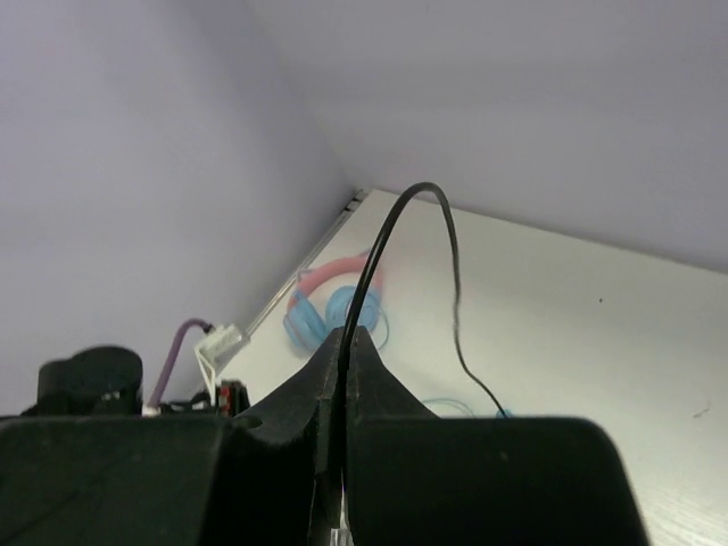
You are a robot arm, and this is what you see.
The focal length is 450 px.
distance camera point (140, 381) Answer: 13.8 in
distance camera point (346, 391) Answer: 3.5 in
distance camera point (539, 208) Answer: 26.8 in
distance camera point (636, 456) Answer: 18.9 in
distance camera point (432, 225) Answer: 31.9 in
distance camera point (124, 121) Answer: 25.3 in
